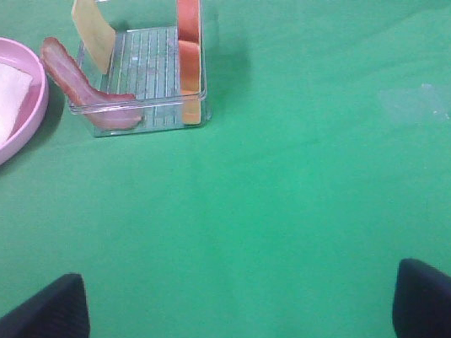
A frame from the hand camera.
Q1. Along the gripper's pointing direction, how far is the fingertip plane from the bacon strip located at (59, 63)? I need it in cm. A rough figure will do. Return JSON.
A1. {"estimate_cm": 30}

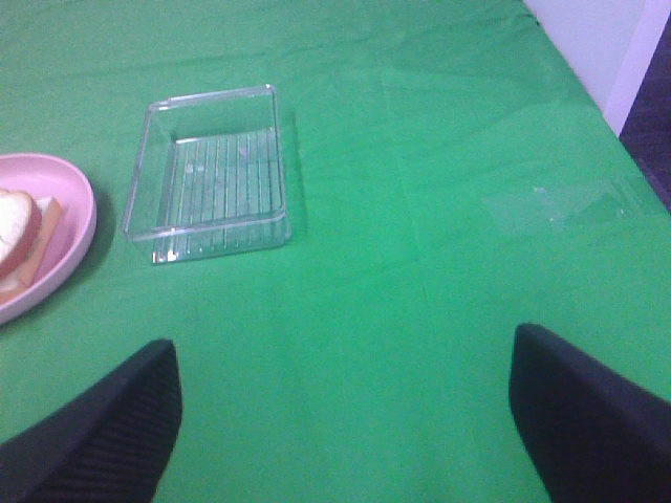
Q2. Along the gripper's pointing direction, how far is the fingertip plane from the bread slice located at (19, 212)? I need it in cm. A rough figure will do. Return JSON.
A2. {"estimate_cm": 34}

